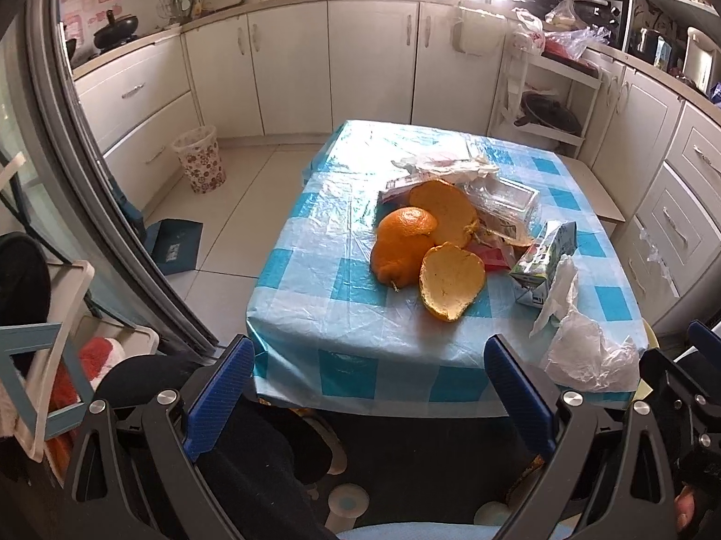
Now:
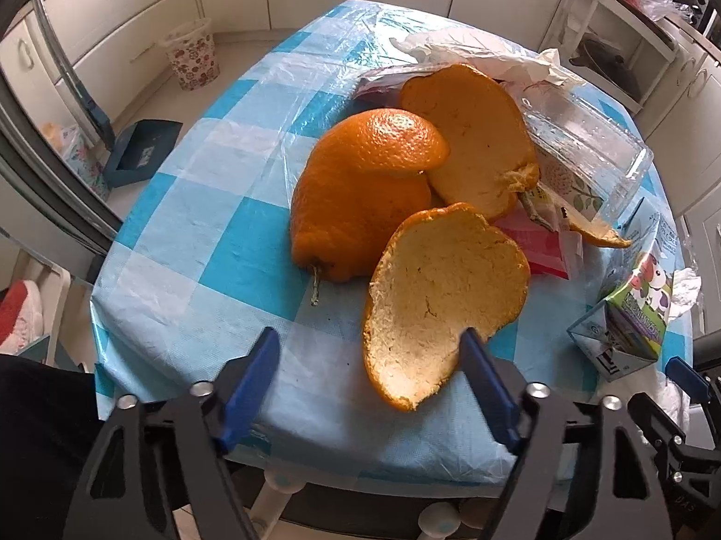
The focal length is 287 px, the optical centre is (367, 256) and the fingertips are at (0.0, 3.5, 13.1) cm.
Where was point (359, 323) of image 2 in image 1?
[416, 299]
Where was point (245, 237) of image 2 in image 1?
[349, 276]
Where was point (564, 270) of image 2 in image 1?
[506, 265]
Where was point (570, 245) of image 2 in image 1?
[507, 253]
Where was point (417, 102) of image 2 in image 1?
[417, 199]
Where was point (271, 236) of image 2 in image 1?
[362, 273]
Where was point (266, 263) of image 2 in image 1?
[364, 285]
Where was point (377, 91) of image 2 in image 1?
[394, 197]
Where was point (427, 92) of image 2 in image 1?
[421, 194]
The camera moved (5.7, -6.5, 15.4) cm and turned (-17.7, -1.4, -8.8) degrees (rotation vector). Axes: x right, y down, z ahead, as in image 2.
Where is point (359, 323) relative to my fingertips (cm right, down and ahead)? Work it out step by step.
Match in image 1: (416, 299)
Lens distortion: small
With the camera's turn undone = (416, 299) rotated by (17.7, 1.4, 8.8) degrees = (423, 218)
Disparity in y = 218 - 323 = -105 px
Pixels from centre = 218 - 256 = -38 px
Depth = (focal length × move down - pixels from centre × move ahead) / disparity = (287 × (-6.5) - (-38) × 15.4) / (-105) = (-1865.5 - (-585.2)) / (-105) = -1280.3 / (-105) = 12.2 cm
Right of the camera = (x - centre x) × depth / focal length = (359 - 367) × 12.2 / 287 = -0.3 cm
Down from the camera = (y - centre y) × depth / focal length = (323 - 256) × 12.2 / 287 = 2.8 cm
Offset = (right, down, depth) - fingertips = (-0.3, 2.8, 12.2) - (0.0, 3.5, 13.1) = (-0.3, -0.7, -0.9) cm
Is that point where the fingertips would close? yes
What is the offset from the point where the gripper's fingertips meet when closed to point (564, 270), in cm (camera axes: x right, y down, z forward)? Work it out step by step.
Match in image 1: (506, 265)
Lens distortion: large, but it has little effect on this depth
With the camera's turn undone = (506, 265) rotated by (17.7, 1.4, 8.8) degrees = (523, 197)
Disparity in y = 197 - 270 = -73 px
Pixels from centre = 197 - 256 = -59 px
Depth = (focal length × move down - pixels from centre × move ahead) / disparity = (287 × (-6.5) - (-59) × 15.4) / (-73) = (-1865.5 - (-908.6)) / (-73) = -956.9 / (-73) = 13.1 cm
Right of the camera ≈ 10.8 cm
Down from the camera ≈ 0.8 cm
Offset = (right, down, depth) - fingertips = (10.8, 0.8, 13.1) - (0.0, 3.5, 13.1) = (10.8, -2.7, 0.0) cm
Is that point where the fingertips would close? no
